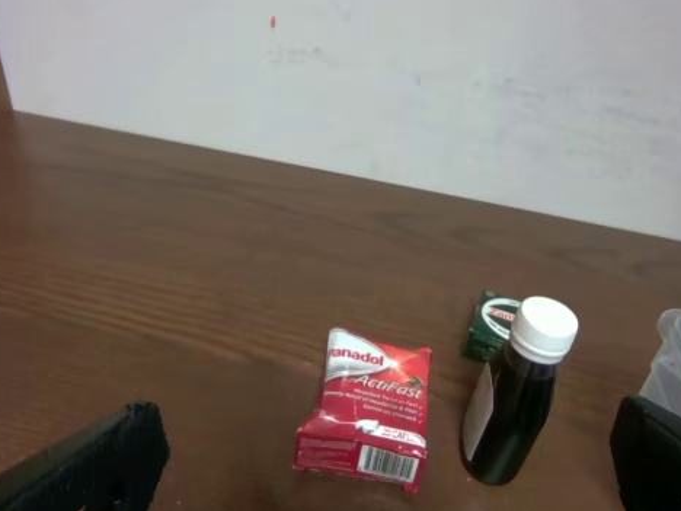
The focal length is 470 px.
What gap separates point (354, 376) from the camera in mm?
277

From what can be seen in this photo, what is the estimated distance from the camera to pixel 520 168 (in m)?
0.57

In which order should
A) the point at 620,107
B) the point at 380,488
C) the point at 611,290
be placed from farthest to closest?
the point at 620,107 > the point at 611,290 > the point at 380,488

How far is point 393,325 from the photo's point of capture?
0.38 meters

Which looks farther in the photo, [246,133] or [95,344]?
[246,133]

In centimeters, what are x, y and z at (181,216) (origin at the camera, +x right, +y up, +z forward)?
(-15.9, 3.9, 48.9)

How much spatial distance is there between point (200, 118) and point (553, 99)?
1.439 feet

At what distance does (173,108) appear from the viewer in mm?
628

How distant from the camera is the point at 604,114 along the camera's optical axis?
520 millimetres

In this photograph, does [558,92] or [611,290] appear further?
[558,92]

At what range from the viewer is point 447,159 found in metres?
0.59

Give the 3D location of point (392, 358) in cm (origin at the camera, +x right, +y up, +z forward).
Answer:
(3.3, -6.5, 29.7)

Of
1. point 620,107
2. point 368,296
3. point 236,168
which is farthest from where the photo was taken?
point 236,168

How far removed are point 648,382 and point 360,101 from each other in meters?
0.44

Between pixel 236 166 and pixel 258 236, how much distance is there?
17.3 cm

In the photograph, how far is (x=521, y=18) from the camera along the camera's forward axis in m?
0.49

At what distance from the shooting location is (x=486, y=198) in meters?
0.60

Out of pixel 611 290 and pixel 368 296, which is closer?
pixel 368 296

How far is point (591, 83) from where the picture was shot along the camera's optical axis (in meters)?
0.51

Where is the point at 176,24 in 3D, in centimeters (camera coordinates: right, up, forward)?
(-19.2, 27.3, 57.2)

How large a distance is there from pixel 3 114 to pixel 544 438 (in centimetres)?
75.6

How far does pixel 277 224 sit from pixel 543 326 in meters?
0.33

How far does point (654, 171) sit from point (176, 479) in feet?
1.93
